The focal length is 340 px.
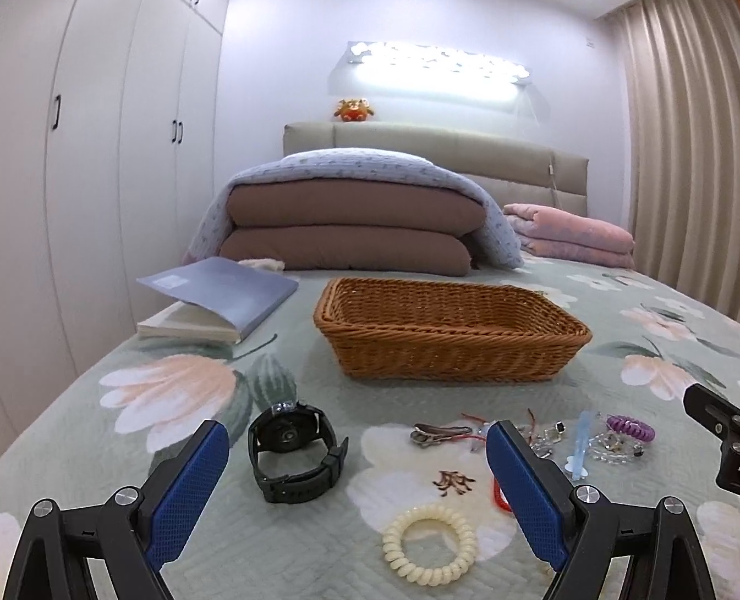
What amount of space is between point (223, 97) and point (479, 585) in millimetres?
2457

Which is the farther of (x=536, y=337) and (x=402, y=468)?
(x=536, y=337)

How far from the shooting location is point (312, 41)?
1707 millimetres

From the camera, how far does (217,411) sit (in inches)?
10.36

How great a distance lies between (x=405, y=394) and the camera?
30.7 cm

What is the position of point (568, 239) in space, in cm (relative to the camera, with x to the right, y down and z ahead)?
(87.9, -28.5, 130.9)

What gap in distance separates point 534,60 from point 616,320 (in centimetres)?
215.7

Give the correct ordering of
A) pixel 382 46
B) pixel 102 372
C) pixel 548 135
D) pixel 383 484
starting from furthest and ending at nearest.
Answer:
1. pixel 548 135
2. pixel 382 46
3. pixel 102 372
4. pixel 383 484

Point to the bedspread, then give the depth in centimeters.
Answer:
(312, 585), 12.5 centimeters

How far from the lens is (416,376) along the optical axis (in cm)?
32.5

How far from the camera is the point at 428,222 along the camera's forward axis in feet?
2.650

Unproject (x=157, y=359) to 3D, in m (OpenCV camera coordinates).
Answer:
(-0.255, 0.066, 0.345)

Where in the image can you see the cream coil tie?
(429, 545)

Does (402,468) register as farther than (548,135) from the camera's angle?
No

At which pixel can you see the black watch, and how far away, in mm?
[294,459], 219 mm

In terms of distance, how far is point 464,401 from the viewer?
0.295 meters

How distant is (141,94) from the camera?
1.047 metres

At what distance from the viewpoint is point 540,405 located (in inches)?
11.35

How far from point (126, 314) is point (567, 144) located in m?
2.723

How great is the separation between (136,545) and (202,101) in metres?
2.233
